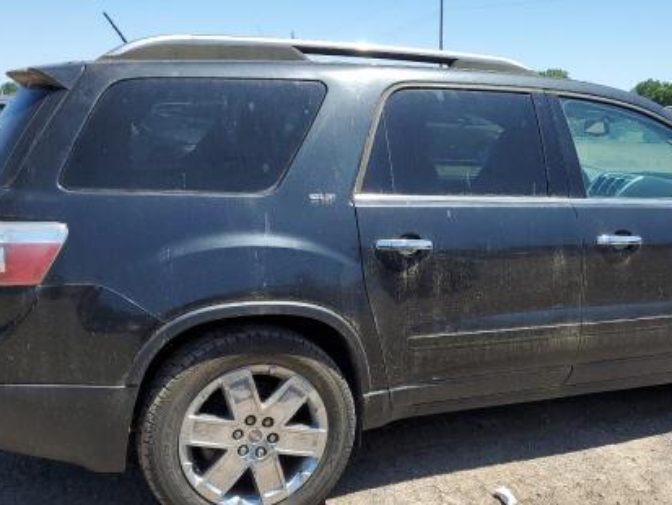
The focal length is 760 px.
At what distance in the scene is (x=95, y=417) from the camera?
285 cm

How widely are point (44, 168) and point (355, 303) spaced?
1.24 m

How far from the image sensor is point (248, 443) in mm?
2994

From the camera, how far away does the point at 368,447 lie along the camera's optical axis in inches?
151

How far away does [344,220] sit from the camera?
3.02 meters

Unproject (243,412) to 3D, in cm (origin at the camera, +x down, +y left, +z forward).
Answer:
(62, 36, 297)

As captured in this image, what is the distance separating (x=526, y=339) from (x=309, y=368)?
3.29 ft

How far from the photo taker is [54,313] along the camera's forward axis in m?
2.77

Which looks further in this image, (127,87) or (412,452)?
(412,452)

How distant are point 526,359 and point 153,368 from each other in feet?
5.25

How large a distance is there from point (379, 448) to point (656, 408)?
1667 millimetres

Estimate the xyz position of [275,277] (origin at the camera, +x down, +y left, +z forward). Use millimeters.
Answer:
(96, 224, 2905)

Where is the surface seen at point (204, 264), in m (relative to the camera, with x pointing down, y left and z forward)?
(0.05, 0.48, 2.84)

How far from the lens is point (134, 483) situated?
137 inches

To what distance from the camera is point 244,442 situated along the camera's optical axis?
9.79 ft

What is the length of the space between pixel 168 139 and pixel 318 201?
1.99 feet

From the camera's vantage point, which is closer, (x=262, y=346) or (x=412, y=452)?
(x=262, y=346)

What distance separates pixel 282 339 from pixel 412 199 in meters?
0.79

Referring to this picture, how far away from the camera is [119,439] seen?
2.89m

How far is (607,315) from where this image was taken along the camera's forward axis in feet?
11.3
